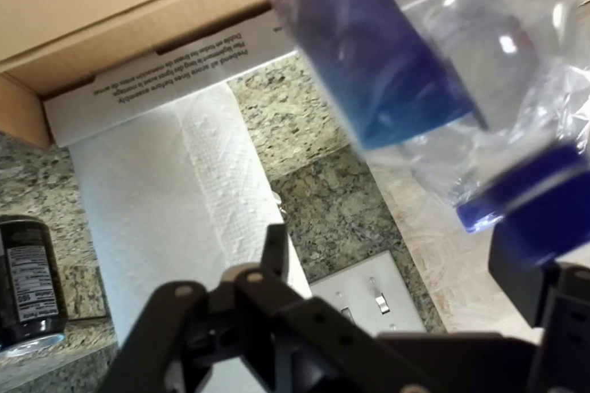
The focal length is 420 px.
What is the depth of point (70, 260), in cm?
55.7
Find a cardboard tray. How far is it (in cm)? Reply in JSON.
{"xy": [81, 120], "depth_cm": 26.3}
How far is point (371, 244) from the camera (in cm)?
52.9
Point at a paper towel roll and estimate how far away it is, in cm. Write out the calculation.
Location: (170, 171)
Endpoints: (94, 243), (265, 176)
Apparent size = sqrt((265 - 94)^2 + (243 - 176)^2) = 184 px
True size: about 12.2 cm
Distance = focal length * true size / apparent size = 420 * 12.2 / 184 = 27.8 cm
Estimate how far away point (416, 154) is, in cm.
32.0
